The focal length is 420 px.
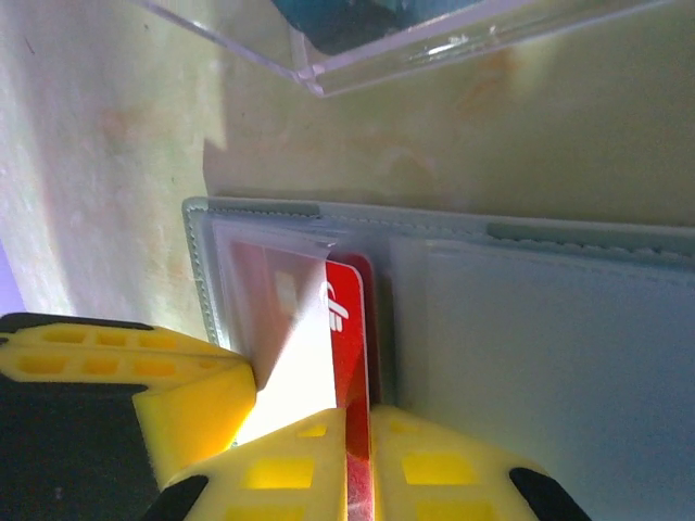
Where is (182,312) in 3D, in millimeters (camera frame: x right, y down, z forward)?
(-70, 21, 176)

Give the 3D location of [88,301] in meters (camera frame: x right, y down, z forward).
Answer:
(-0.173, 0.026, 0.277)

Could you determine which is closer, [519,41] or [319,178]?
[519,41]

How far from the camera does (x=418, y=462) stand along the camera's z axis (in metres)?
0.071

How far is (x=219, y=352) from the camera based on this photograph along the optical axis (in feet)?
0.419

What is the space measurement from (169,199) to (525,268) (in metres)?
0.129

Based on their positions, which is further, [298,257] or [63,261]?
[63,261]

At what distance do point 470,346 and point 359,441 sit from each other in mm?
32

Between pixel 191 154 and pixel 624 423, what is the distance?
13.1 centimetres

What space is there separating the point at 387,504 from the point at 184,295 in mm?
137

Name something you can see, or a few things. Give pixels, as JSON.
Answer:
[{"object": "clear plastic square", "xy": [434, 33]}]

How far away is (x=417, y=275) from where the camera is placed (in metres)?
0.085

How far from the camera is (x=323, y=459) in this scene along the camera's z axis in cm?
6.8

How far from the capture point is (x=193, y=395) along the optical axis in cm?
10.4

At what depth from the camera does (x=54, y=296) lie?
1.136ft

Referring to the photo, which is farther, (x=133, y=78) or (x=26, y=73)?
(x=26, y=73)

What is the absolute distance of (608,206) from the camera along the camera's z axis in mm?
61

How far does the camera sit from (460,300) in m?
0.080
